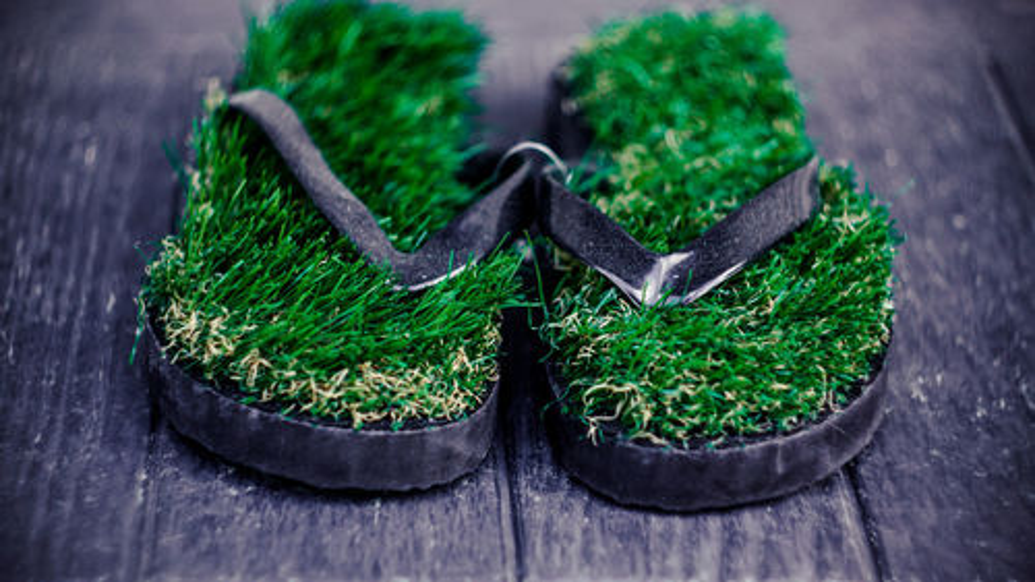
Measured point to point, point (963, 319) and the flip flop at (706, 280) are 12.7 cm apart.
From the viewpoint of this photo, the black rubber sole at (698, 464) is 45.4 cm away.
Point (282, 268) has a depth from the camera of 48.0 cm.
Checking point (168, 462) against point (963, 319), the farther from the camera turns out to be point (963, 319).
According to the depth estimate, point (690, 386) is 45.5 cm from the camera.
